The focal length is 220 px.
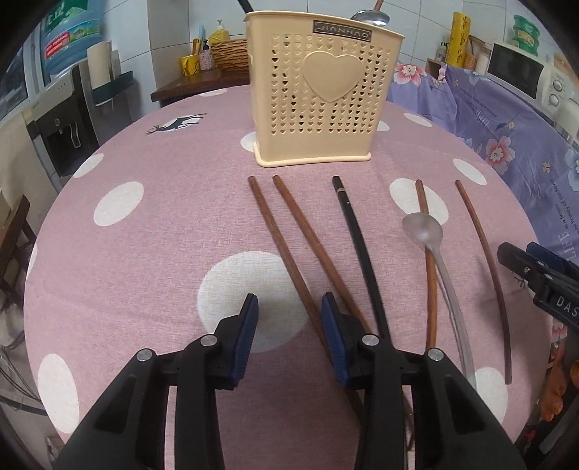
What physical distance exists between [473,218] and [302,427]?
0.846ft

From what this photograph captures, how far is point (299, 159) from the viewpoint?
218mm

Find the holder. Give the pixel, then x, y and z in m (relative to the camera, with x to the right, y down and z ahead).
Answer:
(318, 89), at (0.024, -0.132, 0.158)

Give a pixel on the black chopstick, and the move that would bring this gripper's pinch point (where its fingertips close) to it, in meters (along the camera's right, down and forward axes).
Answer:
(357,239), offset (0.050, -0.037, 0.027)

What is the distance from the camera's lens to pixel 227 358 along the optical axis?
6.6 centimetres

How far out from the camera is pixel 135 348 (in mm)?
103

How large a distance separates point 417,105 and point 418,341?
793 mm

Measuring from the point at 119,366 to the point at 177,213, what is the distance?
0.133 m

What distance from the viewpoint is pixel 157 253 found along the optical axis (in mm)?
148

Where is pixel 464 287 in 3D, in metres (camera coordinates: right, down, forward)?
(0.142, 0.036, 0.137)

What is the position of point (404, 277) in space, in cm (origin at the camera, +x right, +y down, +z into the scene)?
(8.2, 2.5, 14.3)

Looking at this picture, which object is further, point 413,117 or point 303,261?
point 413,117

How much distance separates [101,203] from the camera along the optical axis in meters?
0.184

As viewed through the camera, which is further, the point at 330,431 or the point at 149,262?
the point at 149,262

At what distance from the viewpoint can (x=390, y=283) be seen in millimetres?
140

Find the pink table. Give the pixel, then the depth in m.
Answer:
(145, 225), 0.165 m

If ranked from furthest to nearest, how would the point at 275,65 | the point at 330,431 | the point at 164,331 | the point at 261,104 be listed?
the point at 261,104
the point at 275,65
the point at 164,331
the point at 330,431

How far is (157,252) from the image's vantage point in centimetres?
14.9

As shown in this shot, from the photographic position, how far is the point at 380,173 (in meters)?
0.221

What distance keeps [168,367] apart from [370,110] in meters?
0.248
